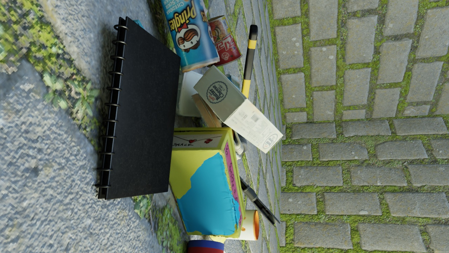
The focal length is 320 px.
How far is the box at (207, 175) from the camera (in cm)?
62.5
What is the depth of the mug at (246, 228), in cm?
90.9
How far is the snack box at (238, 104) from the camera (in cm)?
62.8
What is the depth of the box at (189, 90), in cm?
70.9
